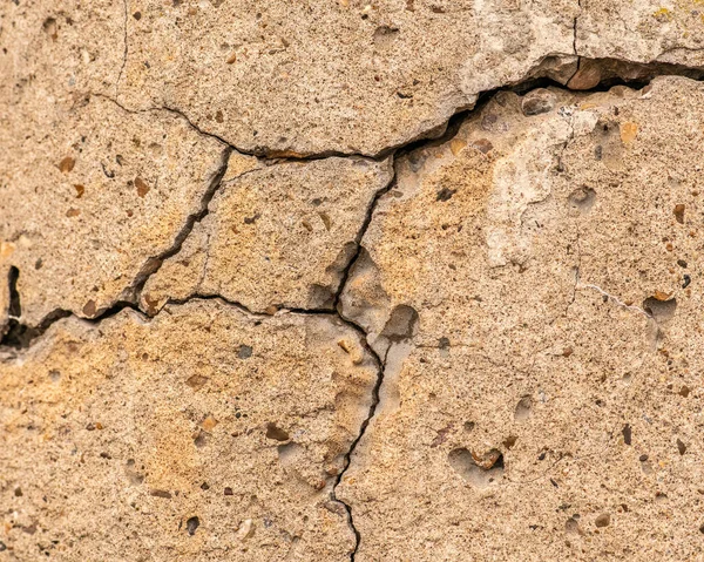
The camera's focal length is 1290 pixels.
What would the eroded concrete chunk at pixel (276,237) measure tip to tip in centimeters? Taking its longest dimension, the eroded concrete chunk at pixel (276,237) measures about 11.5 cm.
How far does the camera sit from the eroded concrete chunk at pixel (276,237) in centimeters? The camera sees the eroded concrete chunk at pixel (276,237) at a depth of 53.1 cm.
